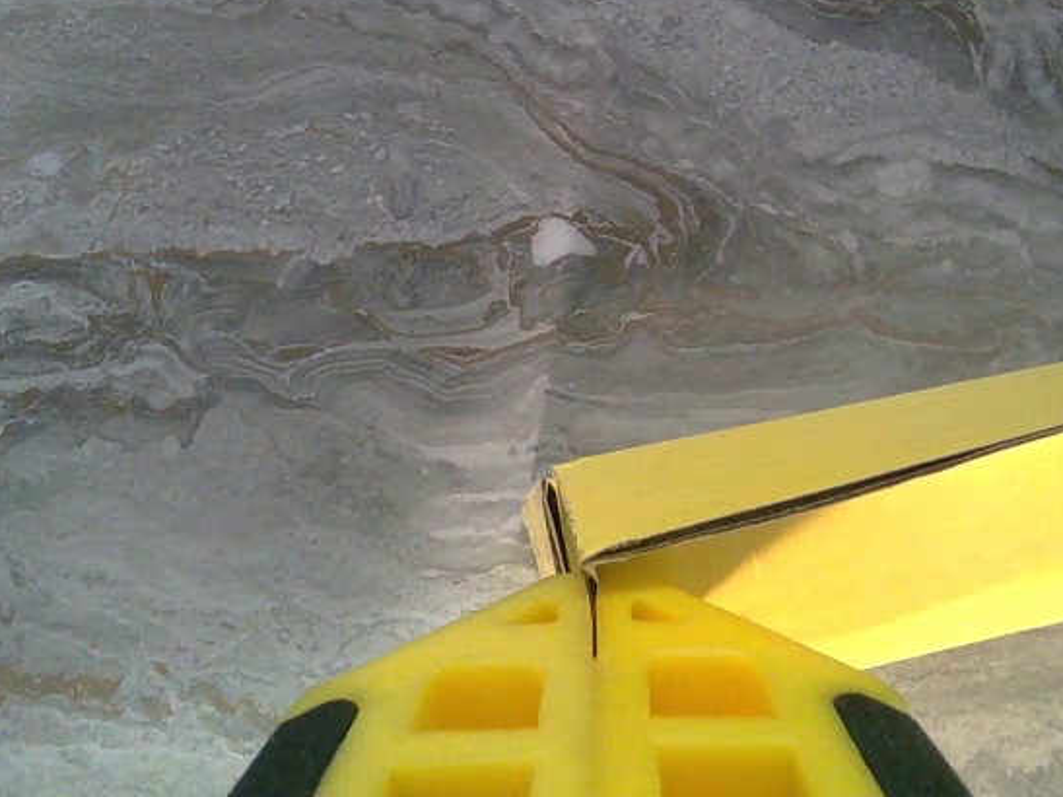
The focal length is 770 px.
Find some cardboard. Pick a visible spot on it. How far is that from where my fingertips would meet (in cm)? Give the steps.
Where the fingertips would meet: at (589, 618), depth ≈ 9.3 cm
Cardboard: at (904, 525), depth ≈ 9.5 cm
Ahead = object depth - fingertip depth = 9.5 - 9.3 = 0.2 cm
Right of the fingertips ≈ 4.0 cm
Down from the fingertips ≈ -1.1 cm
Total distance = √(ahead² + right² + down²) = √(0.2² + 4.0² + (-1.1)²) = 4.2 cm
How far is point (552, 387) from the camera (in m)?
0.247
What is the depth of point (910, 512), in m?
0.095
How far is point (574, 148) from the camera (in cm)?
28.0
